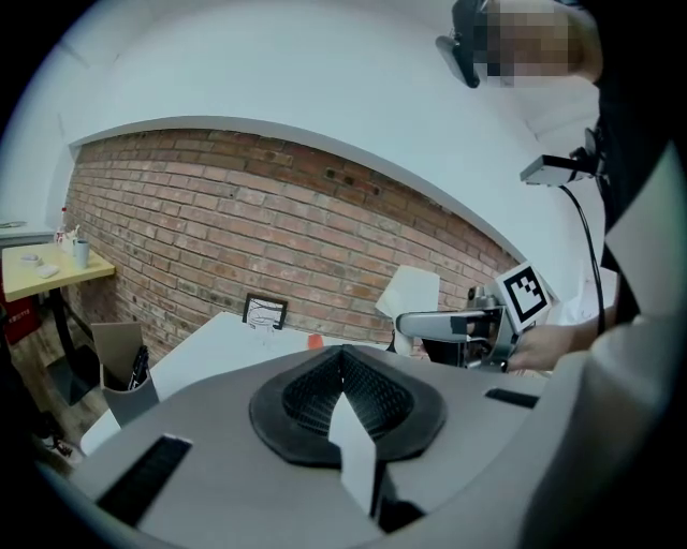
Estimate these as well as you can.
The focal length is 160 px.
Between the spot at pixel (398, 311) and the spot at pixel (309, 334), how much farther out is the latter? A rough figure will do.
15 cm
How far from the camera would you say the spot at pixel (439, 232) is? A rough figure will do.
69 cm
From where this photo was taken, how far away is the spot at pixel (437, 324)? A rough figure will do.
15 cm
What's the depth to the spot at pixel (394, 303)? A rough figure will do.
49 cm
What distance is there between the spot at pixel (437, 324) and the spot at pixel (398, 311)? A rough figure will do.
33 cm
